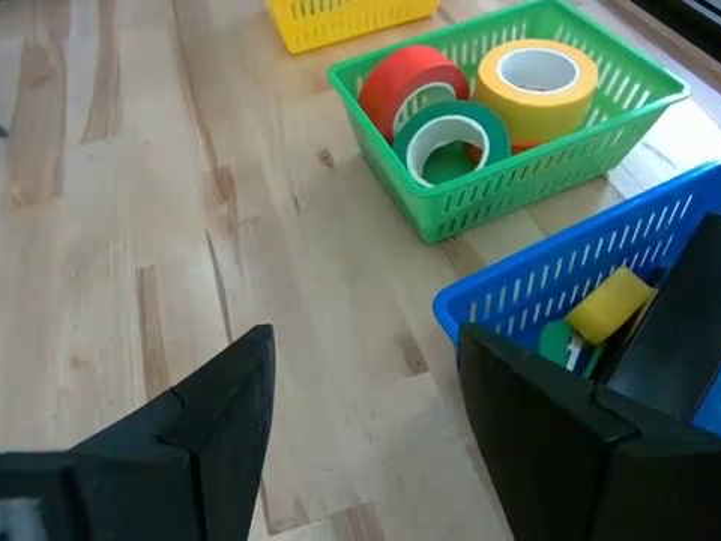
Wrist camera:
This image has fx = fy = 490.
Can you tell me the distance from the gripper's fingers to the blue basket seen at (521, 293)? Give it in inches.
The straight-line distance between the gripper tips and the blue basket seen at (521, 293) is 4.6 in.
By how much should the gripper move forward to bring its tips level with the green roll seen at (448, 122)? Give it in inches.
The gripper's remaining advance to be level with the green roll seen at (448, 122) is 6.9 in.
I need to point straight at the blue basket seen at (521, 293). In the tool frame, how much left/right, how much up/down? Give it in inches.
The in-plane displacement from the gripper axis to the blue basket seen at (521, 293) amounts to 2.7 in to the right and 1.0 in down.
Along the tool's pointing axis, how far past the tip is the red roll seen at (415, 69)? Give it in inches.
Projected onto the approach axis, the distance from the fingertips to the red roll seen at (415, 69) comes to 7.1 in.
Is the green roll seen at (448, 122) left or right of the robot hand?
Measured against the claw, the green roll seen at (448, 122) lies right.
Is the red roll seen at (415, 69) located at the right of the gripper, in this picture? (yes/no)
Yes.
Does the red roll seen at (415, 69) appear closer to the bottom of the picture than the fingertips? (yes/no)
No.
